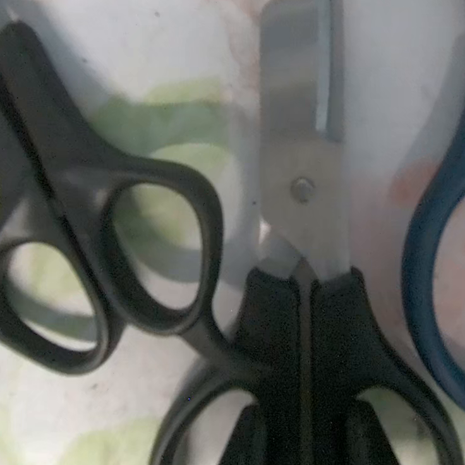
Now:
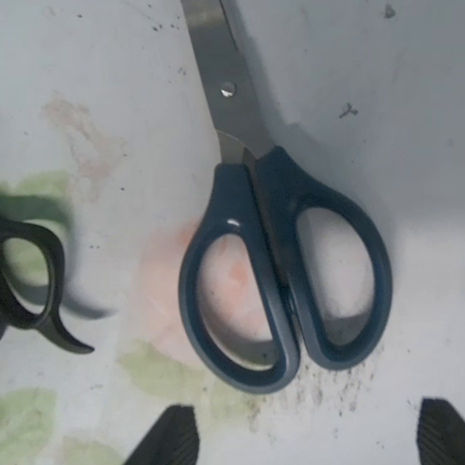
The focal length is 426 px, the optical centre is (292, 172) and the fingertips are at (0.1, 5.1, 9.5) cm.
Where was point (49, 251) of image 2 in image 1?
[203, 207]
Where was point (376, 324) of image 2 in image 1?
out of view
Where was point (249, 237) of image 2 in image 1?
out of view
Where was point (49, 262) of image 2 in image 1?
[204, 225]
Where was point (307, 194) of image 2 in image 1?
out of view
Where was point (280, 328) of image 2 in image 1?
out of view
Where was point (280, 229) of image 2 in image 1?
out of view
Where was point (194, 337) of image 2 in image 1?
[432, 349]
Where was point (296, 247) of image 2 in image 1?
out of view
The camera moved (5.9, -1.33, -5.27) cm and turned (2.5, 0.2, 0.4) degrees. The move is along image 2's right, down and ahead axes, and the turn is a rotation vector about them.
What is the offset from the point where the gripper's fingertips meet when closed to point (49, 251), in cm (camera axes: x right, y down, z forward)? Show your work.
Same point in image 1: (203, 207)
Lens distortion: small
Corrected for the turn = (203, 207) rotated by (-2.5, -0.2, -0.4) degrees = (201, 226)
Shift in x = 201 - 49 = 152 px
Pixels from centre = 201 - 292 = -91 px
Depth = (focal length * move right - pixels from centre * move ahead) / shift = (426 * 5.9 - (-91) * (-5.27)) / 152 = (2513.4 - 479.57) / 152 = 2033.83 / 152 = 13.4 cm
Right of the camera: about -7.7 cm
Down from the camera: about 2.3 cm
From the fingertips = (right, down, depth) - fingertips = (-7.7, 2.3, 13.4) - (0.1, 5.1, 9.5) = (-7.8, -2.8, 3.9) cm
Would the fingertips close on that exact spot? no
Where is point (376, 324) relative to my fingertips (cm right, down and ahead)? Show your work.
Same point in image 1: out of view, so can't triangulate
Depth by eye: about 14.1 cm
Right of the camera: about 2.8 cm
Down from the camera: about 4.7 cm
From the fingertips = (right, down, depth) - fingertips = (2.8, 4.7, 14.1) - (0.1, 5.1, 9.5) = (2.7, -0.4, 4.6) cm
Would the fingertips close on that exact spot? no
